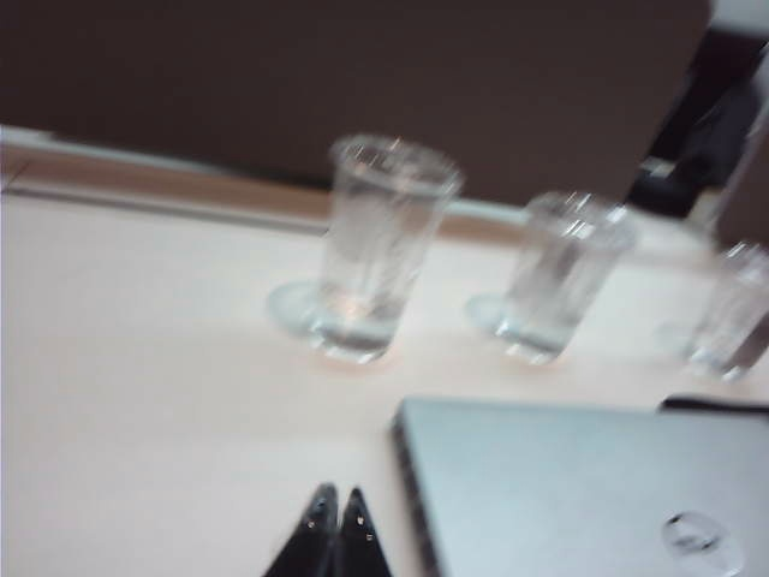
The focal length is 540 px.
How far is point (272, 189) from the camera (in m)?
0.696
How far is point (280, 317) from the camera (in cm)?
44.8
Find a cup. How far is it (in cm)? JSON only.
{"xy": [397, 185], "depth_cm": 34.0}
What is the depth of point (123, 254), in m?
0.472
